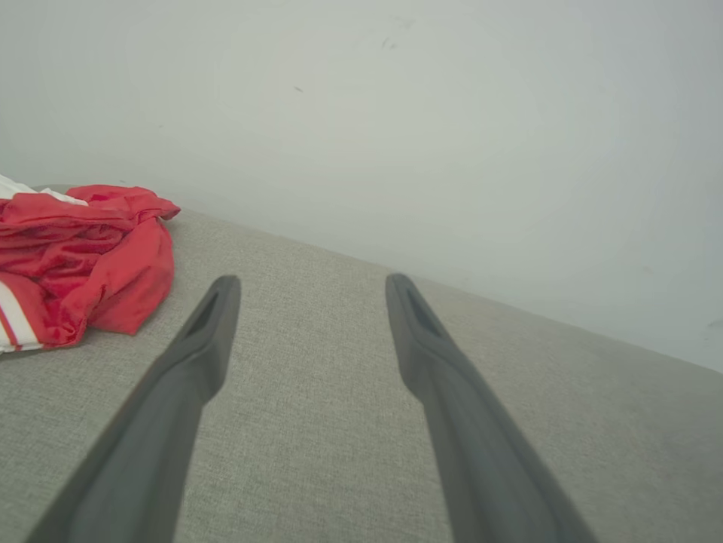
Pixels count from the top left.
Measured from the camera, point (x=377, y=84) is 53.1 centimetres away.
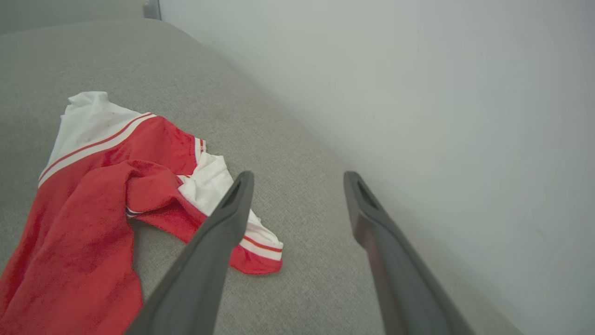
Measured from the camera, the garment located at (x=93, y=205) is 19.7 centimetres away.
